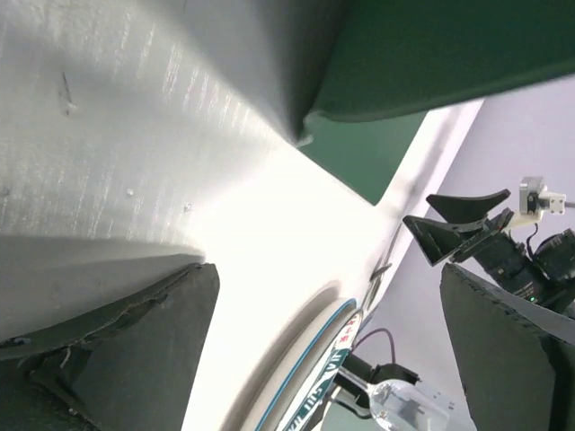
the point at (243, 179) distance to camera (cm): 16.4
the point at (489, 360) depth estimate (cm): 9.4
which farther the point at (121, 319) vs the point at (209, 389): point at (209, 389)
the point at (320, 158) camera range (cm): 22.1
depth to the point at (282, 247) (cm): 23.5
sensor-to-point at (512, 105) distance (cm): 80.8
